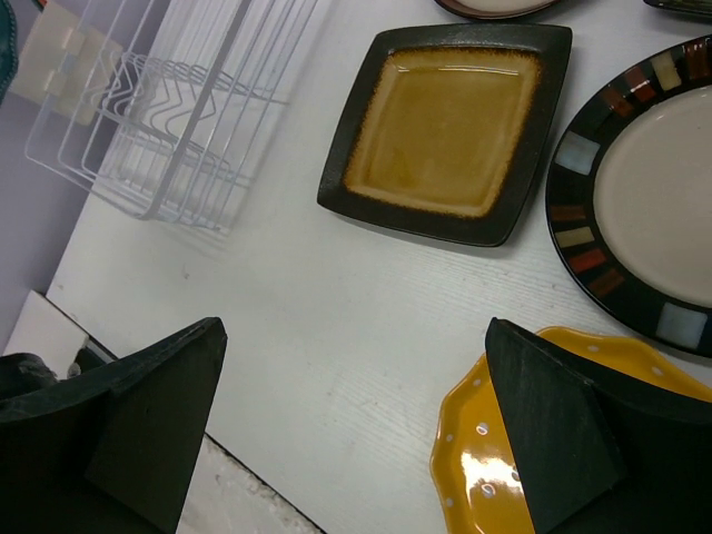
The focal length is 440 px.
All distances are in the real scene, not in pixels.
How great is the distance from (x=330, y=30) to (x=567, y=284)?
1.271 feet

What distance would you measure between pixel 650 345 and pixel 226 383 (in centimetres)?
38.7

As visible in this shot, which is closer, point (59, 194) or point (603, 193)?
point (603, 193)

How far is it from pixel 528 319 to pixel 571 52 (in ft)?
0.749

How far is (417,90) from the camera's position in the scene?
1.391 feet

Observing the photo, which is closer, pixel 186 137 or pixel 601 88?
pixel 601 88

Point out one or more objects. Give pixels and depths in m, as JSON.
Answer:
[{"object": "square black-amber plate", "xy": [445, 128], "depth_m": 0.401}, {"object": "yellow dotted plate", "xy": [478, 445], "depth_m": 0.331}]

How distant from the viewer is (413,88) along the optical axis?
0.427 meters

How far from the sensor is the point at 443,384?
359 millimetres

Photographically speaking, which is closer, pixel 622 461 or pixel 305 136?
pixel 622 461

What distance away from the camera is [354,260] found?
42.6 centimetres

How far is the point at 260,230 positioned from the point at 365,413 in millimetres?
231

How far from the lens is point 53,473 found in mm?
67

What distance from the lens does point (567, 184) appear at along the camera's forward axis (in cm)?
32.5

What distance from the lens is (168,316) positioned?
0.537 meters

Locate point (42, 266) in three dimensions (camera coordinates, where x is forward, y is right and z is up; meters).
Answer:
(0.705, -0.503, -0.002)

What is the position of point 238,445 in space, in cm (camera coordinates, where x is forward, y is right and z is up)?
(44.4, -11.5, -18.3)

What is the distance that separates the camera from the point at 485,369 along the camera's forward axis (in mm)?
331
